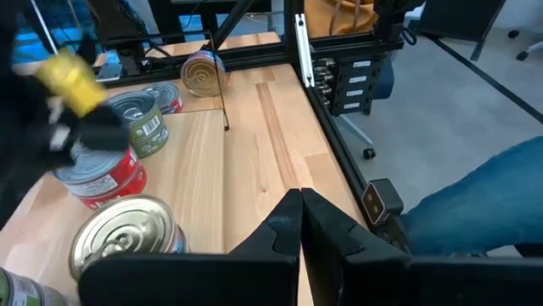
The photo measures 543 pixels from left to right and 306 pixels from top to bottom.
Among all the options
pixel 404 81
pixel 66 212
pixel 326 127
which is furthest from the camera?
pixel 404 81

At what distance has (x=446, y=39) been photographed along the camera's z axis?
2.345m

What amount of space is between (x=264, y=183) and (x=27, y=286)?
283 millimetres

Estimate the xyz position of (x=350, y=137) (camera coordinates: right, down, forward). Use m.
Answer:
(0.448, -0.108, 1.592)

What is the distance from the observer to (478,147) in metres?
1.506

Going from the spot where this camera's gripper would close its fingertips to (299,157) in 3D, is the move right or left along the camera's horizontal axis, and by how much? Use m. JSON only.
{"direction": "right", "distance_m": 0.034}

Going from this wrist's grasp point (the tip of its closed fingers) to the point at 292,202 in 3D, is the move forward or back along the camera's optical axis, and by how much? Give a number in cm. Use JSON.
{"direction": "back", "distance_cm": 2.1}

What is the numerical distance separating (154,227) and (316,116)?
0.378 metres

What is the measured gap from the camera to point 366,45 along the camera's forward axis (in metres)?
0.661

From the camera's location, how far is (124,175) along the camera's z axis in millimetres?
322

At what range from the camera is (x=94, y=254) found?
21.9 centimetres

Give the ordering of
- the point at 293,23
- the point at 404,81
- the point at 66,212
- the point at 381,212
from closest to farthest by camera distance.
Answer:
the point at 381,212
the point at 66,212
the point at 293,23
the point at 404,81

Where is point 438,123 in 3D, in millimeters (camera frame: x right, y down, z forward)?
(993, -195, 1645)

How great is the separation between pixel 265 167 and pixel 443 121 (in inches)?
63.51

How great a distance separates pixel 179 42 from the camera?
31.57 inches

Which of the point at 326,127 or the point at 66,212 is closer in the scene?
the point at 66,212

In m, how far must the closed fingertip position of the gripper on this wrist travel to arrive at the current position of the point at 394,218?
0.262

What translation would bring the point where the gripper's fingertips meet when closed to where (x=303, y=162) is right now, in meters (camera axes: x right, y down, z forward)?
(0.038, -0.008, 0.341)

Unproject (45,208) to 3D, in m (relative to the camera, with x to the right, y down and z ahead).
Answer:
(-0.339, 0.078, 0.404)

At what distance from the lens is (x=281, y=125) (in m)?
0.511

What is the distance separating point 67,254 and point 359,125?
1.561 m

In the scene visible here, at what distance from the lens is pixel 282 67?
0.645 meters

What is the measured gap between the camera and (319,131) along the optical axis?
49.7cm

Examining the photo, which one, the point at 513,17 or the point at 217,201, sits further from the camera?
the point at 513,17

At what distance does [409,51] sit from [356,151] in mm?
1290

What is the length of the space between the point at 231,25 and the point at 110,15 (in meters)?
0.221

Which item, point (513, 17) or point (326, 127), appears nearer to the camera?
point (326, 127)
